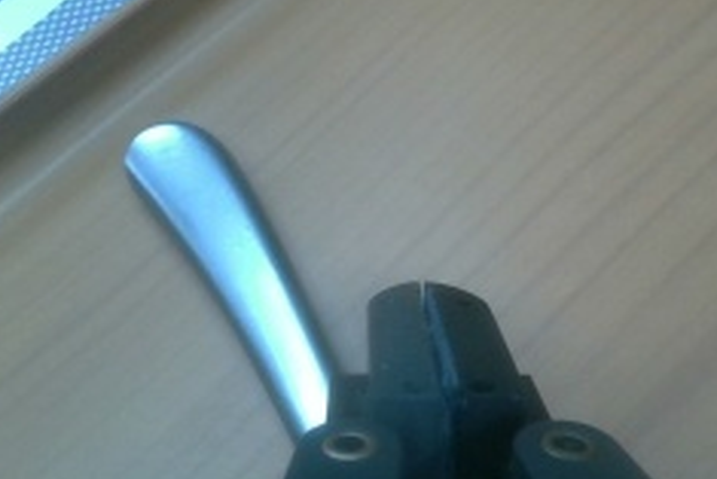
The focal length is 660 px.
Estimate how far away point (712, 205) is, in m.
0.125
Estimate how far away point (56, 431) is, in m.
0.113
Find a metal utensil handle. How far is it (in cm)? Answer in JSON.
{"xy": [221, 260], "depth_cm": 11.9}
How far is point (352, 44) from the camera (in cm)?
14.0
